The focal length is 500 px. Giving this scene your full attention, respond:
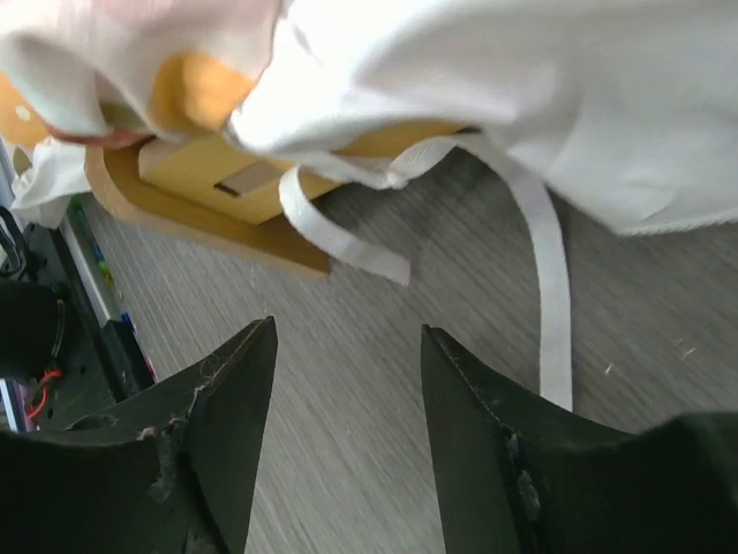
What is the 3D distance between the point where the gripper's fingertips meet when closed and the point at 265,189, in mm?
54

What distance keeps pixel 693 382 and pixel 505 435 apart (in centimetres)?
11.5

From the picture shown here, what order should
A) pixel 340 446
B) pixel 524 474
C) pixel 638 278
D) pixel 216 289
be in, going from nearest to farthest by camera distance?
pixel 524 474
pixel 638 278
pixel 340 446
pixel 216 289

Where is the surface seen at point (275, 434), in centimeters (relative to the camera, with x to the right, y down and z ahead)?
(-4.3, 7.2, 22.6)

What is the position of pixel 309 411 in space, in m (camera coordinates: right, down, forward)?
(-0.026, 0.059, 0.219)

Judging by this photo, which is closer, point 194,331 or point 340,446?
point 340,446

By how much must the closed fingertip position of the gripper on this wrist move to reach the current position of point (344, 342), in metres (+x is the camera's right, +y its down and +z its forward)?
(-0.004, 0.011, 0.068)

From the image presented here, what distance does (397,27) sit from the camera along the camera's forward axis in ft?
0.21

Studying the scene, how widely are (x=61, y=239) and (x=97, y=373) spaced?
12.3 centimetres

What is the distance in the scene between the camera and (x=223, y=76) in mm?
83

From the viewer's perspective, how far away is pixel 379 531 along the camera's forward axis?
0.19 metres

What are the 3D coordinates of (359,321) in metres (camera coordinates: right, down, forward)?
(-0.004, 0.019, 0.215)

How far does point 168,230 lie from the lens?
15.6 cm

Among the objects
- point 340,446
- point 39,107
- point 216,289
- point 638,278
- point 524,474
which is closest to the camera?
point 524,474

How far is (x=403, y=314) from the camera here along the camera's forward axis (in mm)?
205

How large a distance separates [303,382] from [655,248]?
5.82 inches

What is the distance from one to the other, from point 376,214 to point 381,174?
0.224ft

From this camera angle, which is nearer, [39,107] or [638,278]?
[39,107]

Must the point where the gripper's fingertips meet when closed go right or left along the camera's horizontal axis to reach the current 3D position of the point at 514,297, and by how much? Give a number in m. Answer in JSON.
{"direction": "right", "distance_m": 0.060}

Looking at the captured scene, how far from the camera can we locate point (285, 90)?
77 mm

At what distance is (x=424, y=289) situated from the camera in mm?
203

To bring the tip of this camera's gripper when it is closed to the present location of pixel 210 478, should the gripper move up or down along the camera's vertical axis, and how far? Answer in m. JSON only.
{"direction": "down", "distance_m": 0.017}

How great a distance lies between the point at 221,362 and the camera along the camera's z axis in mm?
107

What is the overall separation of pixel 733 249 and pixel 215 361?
15.3 cm

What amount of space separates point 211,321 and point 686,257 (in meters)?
0.21

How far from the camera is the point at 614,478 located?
46 millimetres

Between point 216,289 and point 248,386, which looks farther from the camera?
point 216,289
